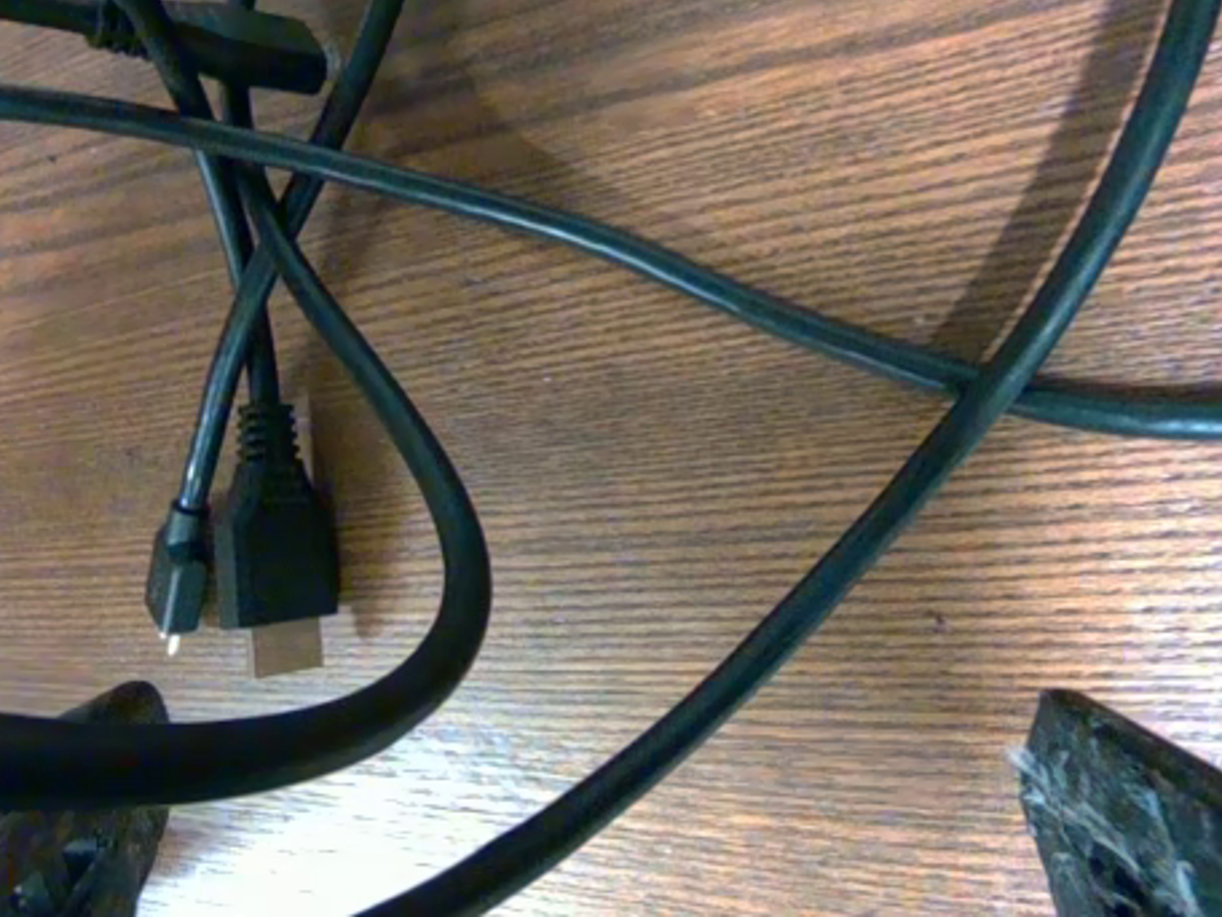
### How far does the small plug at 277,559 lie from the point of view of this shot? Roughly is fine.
The depth is 6 in.

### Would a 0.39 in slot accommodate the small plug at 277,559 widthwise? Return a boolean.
false

